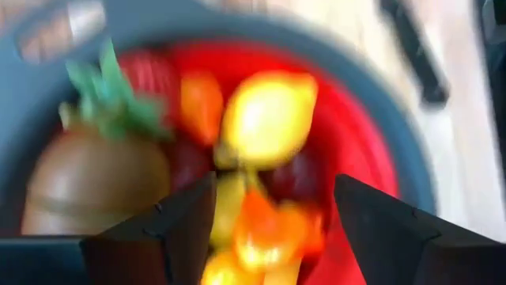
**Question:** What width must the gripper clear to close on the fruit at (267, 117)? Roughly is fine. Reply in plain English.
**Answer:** My estimate is 4 centimeters.

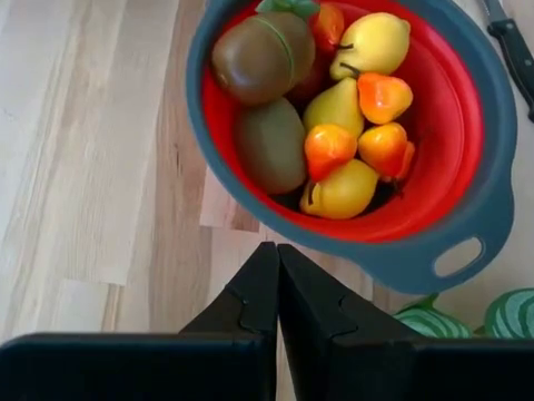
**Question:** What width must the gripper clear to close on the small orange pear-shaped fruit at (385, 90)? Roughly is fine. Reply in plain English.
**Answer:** My estimate is 3 centimeters.

